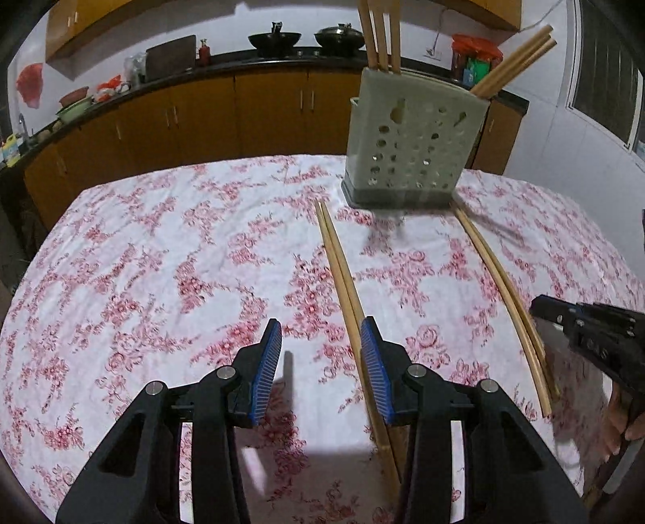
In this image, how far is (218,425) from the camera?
55 mm

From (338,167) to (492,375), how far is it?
0.986 feet

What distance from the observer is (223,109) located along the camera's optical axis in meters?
1.079

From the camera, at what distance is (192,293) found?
17.3 centimetres

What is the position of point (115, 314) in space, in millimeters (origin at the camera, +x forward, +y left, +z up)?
(150, 171, -43)

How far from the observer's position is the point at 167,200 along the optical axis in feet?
0.849

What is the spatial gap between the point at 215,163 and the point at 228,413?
0.348 m

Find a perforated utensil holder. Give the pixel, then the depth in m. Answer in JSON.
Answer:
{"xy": [411, 141], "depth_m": 0.205}

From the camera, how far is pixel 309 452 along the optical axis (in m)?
0.107

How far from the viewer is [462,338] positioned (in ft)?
0.515

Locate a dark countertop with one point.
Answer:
(242, 60)

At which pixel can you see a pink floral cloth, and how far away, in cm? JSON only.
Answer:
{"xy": [161, 262], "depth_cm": 19.2}

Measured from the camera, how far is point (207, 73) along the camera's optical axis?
0.905 m

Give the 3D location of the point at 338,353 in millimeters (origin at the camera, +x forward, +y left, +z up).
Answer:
(150, -10, -58)

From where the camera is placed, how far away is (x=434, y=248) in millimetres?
223

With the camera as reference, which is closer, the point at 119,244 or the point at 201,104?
the point at 119,244

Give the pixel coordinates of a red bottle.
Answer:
(204,52)

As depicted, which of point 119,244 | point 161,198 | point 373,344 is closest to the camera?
point 373,344

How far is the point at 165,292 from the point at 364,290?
159 millimetres

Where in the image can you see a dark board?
[171,56]

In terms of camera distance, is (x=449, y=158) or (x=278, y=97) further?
(x=278, y=97)

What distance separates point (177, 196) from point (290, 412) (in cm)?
27.3
